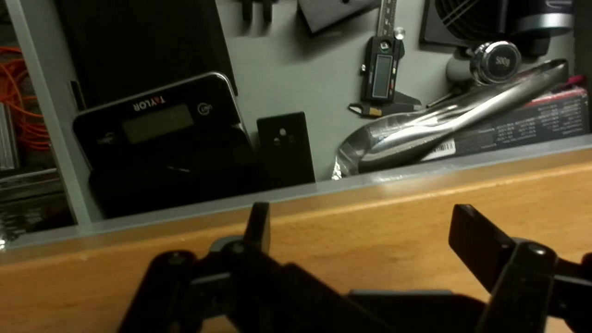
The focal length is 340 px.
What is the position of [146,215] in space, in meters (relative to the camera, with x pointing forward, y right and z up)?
(0.281, -0.125, -0.039)

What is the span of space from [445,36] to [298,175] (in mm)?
197

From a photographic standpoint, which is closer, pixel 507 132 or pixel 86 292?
pixel 86 292

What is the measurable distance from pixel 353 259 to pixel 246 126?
0.185 metres

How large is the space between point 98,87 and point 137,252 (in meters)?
0.181

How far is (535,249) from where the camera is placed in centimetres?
11.5

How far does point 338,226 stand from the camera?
217 millimetres

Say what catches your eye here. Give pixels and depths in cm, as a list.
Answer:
- wooden worktop (356, 258): 22.1 cm

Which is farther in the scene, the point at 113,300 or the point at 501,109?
the point at 501,109

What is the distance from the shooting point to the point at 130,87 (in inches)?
12.37

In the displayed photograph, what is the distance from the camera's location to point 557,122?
0.336 metres

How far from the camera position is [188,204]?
328mm

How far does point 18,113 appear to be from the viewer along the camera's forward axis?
1061 millimetres

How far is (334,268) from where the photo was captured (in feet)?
0.727

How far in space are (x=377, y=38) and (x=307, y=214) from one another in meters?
0.199

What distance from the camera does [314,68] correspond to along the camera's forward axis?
339 millimetres

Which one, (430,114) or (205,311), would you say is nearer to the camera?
(205,311)

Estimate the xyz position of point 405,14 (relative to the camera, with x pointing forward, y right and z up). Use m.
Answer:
(0.332, 0.105, 0.151)
